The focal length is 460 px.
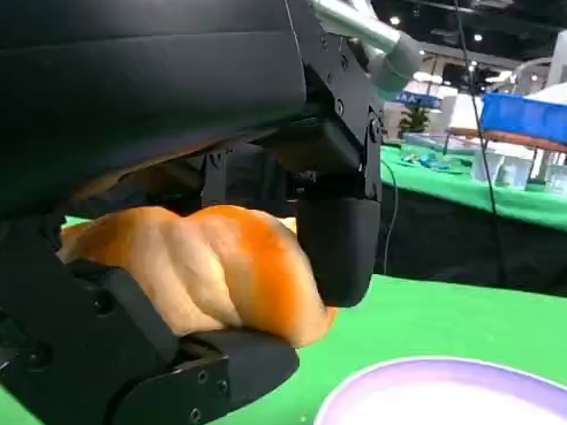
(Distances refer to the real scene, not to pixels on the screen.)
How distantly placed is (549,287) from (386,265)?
309 millimetres

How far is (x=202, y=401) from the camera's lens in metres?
0.099

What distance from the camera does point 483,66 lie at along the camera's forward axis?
17.606ft

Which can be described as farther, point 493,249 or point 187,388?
point 493,249

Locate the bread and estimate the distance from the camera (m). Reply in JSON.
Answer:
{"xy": [201, 265], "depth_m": 0.116}

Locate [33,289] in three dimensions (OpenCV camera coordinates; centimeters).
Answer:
(-4.0, 1.3, 7.6)

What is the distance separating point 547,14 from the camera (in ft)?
16.794

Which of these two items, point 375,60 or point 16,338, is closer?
point 16,338

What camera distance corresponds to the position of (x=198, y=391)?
0.098 m

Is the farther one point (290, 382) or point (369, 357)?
point (369, 357)

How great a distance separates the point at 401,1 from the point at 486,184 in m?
5.139

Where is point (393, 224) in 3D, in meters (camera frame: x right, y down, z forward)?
(0.192, 0.021, 0.784)

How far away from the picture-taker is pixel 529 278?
0.799m

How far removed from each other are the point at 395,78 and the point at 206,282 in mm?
1418

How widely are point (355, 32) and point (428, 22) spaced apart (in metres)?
4.508

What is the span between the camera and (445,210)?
0.781 meters

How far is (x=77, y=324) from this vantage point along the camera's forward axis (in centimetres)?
8.0

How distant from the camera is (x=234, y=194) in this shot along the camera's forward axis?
762 millimetres
